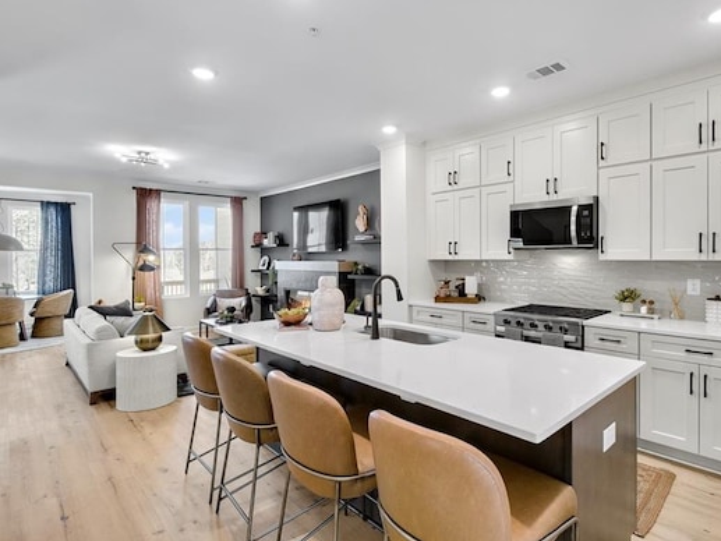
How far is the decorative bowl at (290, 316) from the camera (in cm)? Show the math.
Edges: (276, 317), (308, 313)
Actual span ~ 20.7 cm
Span in pixels = sqrt((308 - 276)**2 + (317 - 313)**2) = 32 px
Focal length ~ 420 px
Distance from the camera = focal length * actual span / span in pixels = 420 * 20.7 / 32 = 271.7 cm
